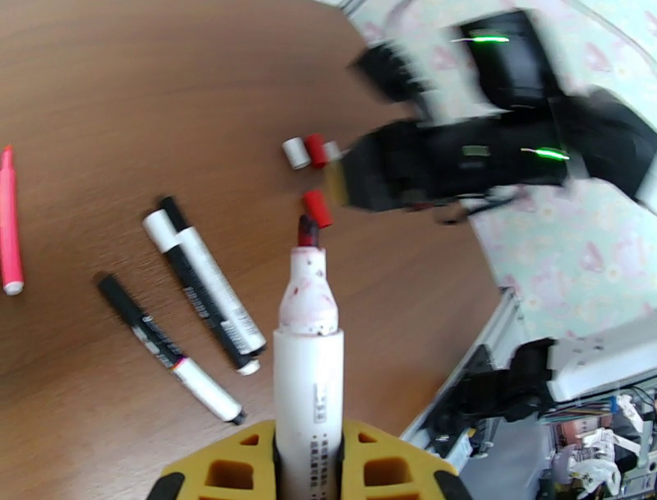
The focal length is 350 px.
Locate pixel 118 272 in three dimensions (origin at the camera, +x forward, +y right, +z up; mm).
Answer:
(226, -143, -9)

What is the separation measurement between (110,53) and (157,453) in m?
0.376

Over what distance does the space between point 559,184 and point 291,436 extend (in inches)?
9.21

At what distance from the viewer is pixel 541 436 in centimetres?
56.4

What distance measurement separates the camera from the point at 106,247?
0.225 metres

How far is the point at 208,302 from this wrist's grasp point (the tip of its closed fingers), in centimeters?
17.9

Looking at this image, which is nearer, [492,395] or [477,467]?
[492,395]

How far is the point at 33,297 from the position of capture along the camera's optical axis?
0.179 metres

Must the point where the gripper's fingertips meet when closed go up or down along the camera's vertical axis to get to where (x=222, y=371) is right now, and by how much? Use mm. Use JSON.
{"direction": "down", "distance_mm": 36}

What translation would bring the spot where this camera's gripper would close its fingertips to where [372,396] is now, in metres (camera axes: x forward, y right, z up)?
(0.237, 0.058, -0.088)

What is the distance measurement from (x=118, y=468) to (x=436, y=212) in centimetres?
51.8

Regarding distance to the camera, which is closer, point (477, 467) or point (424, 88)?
point (424, 88)

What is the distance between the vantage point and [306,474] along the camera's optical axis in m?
0.066

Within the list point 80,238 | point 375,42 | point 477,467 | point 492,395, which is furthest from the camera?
point 375,42

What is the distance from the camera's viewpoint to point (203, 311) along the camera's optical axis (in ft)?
0.814

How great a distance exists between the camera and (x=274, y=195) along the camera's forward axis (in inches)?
13.15

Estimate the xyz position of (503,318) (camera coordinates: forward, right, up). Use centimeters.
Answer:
(55.9, 35.0, -10.6)

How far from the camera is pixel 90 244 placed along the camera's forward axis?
0.713 feet

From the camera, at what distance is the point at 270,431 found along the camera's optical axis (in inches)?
3.16

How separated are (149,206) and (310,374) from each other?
0.787 feet

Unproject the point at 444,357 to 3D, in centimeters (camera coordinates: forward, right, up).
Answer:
(41.7, 17.2, -12.6)

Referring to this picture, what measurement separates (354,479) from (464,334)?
45.6 cm

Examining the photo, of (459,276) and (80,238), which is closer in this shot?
(80,238)

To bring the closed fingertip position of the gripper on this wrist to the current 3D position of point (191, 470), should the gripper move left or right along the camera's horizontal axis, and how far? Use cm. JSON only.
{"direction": "left", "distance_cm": 2.8}

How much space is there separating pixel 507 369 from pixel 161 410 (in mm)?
386

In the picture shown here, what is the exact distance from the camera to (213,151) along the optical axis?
0.308 m

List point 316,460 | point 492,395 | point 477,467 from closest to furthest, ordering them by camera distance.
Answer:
point 316,460, point 492,395, point 477,467
